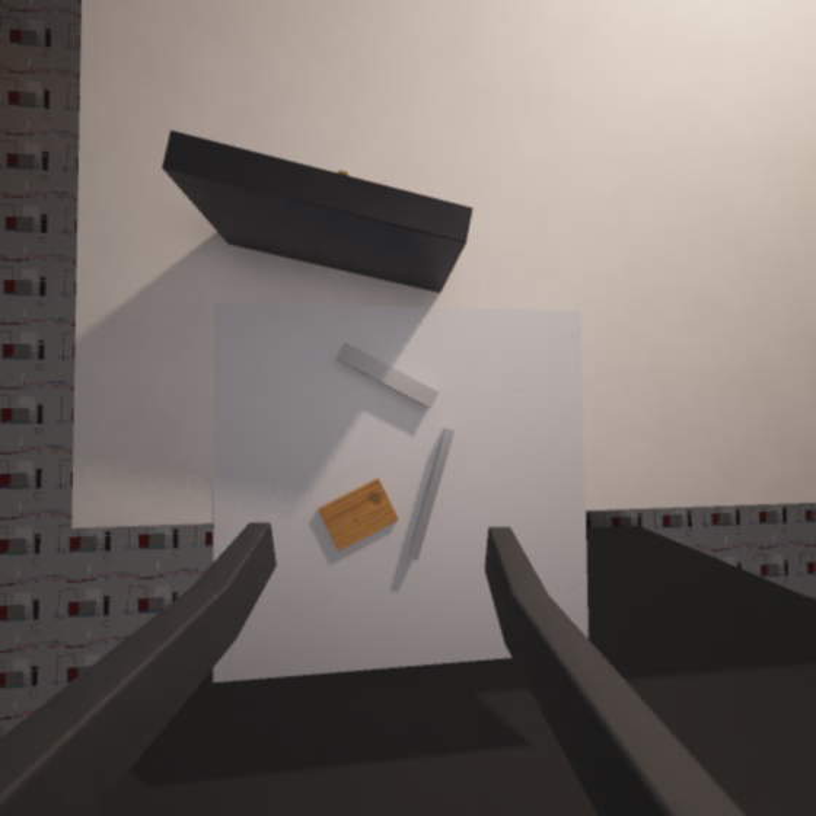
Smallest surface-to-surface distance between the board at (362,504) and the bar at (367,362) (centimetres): 9.9
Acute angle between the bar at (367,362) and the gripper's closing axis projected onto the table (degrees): 27
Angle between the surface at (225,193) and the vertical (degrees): 0
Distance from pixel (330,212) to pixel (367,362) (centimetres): 14.7
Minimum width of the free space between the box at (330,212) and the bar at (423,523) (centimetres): 16.2
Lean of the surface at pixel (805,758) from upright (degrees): 0
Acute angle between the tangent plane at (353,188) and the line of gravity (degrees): 90
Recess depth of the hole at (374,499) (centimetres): 0.5
